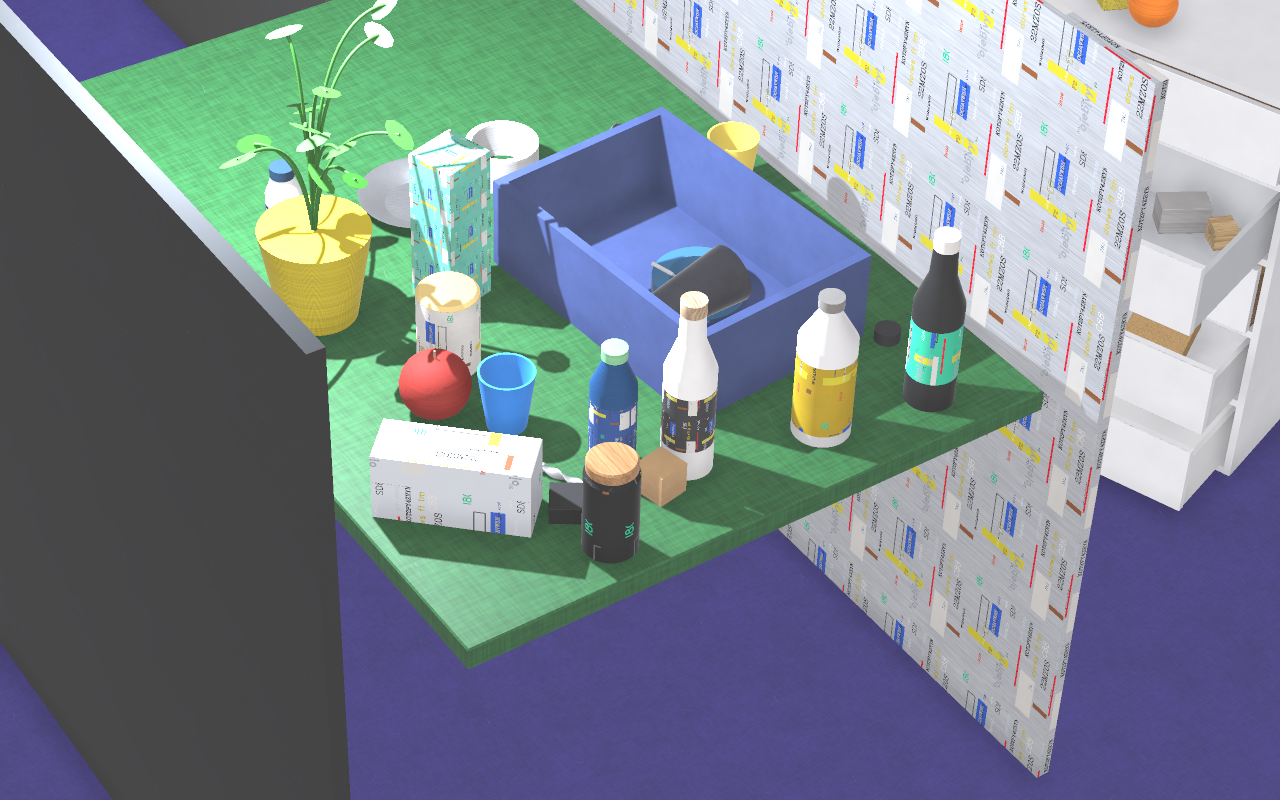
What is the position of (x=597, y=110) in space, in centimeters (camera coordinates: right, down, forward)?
(-5.5, -37.7, 373.1)

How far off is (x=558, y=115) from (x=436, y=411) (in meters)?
0.650

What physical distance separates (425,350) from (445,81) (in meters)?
0.653

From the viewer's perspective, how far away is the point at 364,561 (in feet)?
13.392

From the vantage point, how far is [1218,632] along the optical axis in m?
4.019

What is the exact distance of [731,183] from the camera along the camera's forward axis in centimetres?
345.3

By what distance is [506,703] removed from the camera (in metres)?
3.876

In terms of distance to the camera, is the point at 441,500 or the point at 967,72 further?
the point at 967,72

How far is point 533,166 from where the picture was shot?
342.4cm

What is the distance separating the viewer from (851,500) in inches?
155.58

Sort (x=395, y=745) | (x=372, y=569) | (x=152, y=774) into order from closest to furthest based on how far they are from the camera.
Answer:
(x=152, y=774), (x=395, y=745), (x=372, y=569)

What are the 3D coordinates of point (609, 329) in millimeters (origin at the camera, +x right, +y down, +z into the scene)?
(-35, -82, 3323)

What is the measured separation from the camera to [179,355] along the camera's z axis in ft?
9.432

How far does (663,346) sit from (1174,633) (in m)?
1.126

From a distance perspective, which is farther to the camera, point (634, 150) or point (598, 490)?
point (634, 150)

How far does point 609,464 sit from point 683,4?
1054 mm

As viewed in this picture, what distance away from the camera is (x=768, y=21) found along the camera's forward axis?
370.0 cm

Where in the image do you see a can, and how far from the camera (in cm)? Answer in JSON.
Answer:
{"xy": [449, 316], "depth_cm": 323.2}
